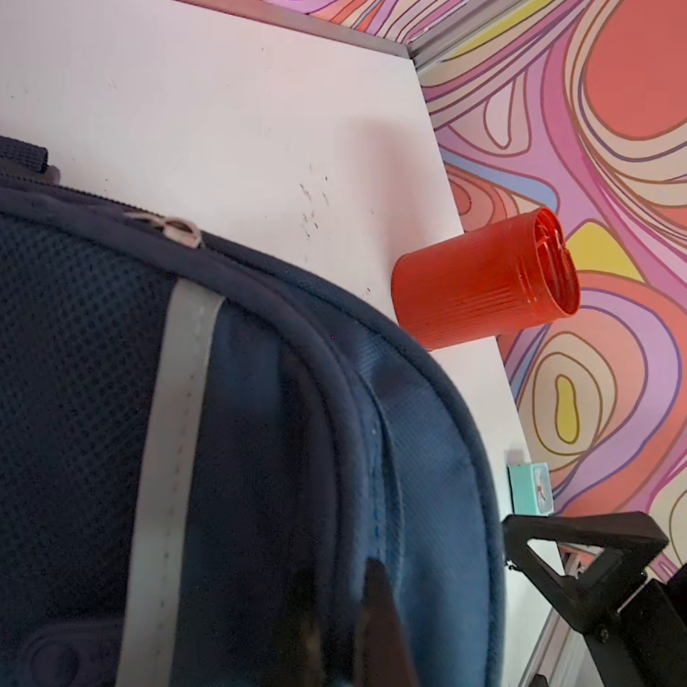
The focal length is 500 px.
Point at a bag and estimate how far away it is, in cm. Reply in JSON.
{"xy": [3, 453], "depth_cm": 10.1}
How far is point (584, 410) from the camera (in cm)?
70.2
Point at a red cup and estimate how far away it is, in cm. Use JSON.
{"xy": [492, 282], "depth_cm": 46.2}
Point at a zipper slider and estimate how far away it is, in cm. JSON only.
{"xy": [177, 229], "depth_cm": 11.1}
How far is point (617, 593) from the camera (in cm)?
25.2
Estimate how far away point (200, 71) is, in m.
0.410
